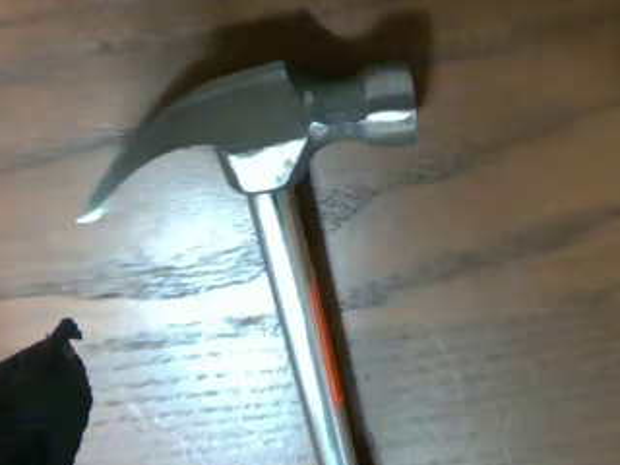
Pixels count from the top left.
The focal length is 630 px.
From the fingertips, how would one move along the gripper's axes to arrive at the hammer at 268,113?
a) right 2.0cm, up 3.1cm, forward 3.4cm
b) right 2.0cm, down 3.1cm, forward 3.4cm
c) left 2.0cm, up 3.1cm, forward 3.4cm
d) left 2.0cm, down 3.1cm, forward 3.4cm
c

